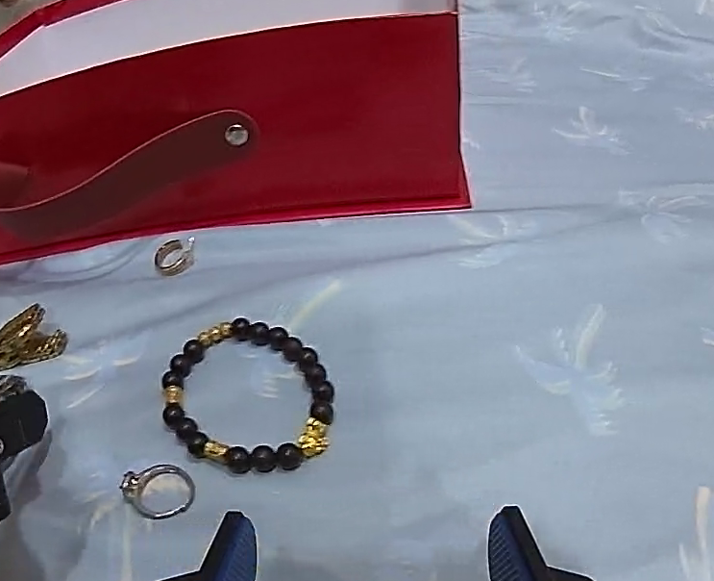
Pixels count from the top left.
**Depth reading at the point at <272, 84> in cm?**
23.3 cm.

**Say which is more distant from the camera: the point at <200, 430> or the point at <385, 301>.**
The point at <385, 301>.

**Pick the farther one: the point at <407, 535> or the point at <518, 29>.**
The point at <518, 29>.

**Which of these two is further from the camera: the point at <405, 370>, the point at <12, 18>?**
The point at <12, 18>.

